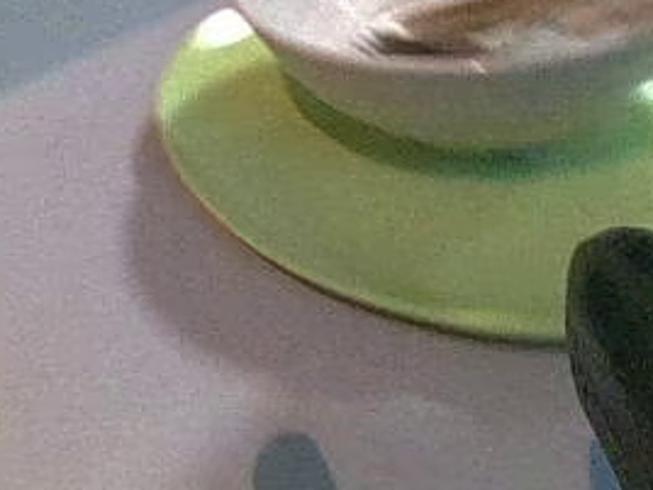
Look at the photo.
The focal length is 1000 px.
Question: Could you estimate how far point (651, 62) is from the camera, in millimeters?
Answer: 259 millimeters

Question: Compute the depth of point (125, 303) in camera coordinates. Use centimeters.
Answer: 29.9 centimeters

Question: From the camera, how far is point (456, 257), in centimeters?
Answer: 28.3 centimeters

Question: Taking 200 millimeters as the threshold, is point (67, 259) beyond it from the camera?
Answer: Yes

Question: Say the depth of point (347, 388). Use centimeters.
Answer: 26.6 centimeters

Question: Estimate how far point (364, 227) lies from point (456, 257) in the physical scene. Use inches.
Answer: 1.2 inches

